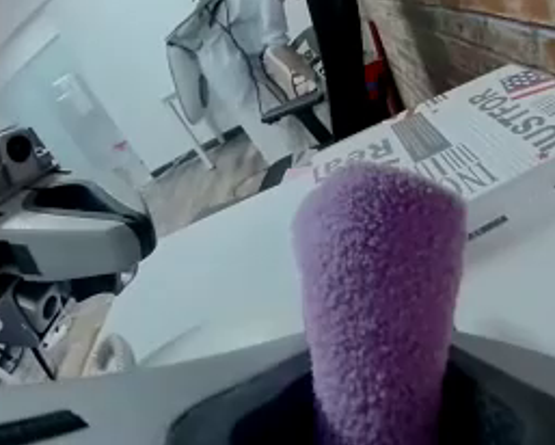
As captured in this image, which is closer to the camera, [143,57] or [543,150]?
[543,150]

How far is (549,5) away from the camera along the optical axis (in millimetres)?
197

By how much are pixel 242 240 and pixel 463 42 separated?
0.501 m

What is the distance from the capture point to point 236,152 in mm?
3193

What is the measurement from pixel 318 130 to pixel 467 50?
2.364ft

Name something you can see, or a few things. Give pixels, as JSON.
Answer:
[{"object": "cloth", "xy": [378, 329]}]

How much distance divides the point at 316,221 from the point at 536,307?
0.161m

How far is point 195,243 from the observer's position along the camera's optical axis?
428mm

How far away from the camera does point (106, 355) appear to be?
1.144ft

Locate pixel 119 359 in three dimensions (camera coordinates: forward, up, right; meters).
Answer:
(0.319, -0.133, -0.156)

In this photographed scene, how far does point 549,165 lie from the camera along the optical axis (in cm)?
16.4

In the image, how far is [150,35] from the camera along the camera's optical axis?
281.3 centimetres

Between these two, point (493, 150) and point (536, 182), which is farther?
point (493, 150)

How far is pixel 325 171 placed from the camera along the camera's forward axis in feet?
1.020

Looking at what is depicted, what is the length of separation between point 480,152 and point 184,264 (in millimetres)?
341

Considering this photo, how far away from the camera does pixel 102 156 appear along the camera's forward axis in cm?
368.4

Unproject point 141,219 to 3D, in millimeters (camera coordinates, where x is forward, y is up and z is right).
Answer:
(180, 1, -73)

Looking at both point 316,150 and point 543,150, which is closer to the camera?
point 543,150
